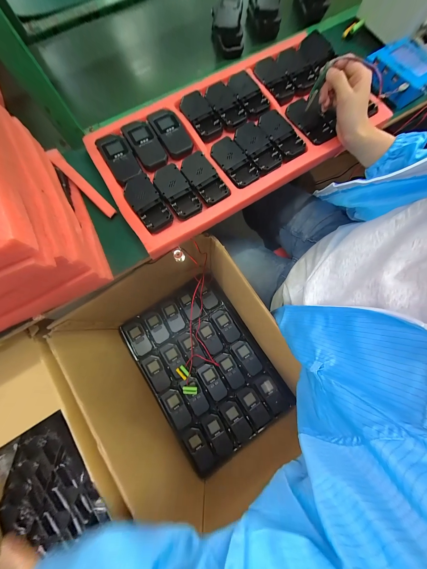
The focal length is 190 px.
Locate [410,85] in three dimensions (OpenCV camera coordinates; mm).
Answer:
(420, -424, 403)

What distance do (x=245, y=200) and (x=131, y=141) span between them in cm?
26.2

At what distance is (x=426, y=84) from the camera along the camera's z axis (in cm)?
41.3

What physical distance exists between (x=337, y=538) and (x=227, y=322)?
0.51 m

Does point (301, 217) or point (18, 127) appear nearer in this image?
point (18, 127)

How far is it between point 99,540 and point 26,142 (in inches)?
23.87

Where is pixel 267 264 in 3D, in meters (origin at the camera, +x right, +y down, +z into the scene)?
(0.162, -0.062, 0.573)

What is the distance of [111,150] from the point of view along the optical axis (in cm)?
37.5

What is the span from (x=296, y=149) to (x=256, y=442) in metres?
0.74

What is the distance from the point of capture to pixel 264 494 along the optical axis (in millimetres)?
226

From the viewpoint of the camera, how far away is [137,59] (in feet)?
2.08

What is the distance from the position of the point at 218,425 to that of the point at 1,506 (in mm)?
570

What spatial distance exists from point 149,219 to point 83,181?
0.16m

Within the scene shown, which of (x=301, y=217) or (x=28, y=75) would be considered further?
(x=301, y=217)

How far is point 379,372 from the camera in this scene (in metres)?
0.18

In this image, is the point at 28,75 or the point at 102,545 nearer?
the point at 102,545

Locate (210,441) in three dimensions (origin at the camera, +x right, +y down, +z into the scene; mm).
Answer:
(-8, 469, 564)

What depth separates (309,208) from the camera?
0.53 meters

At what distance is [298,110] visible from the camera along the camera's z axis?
397 mm

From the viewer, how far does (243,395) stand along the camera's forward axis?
1.956ft

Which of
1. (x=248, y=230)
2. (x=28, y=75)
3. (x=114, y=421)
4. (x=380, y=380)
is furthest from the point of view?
(x=248, y=230)

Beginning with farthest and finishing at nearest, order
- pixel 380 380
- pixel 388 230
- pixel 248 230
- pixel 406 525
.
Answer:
pixel 248 230, pixel 388 230, pixel 380 380, pixel 406 525

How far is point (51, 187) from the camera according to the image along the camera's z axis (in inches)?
12.08
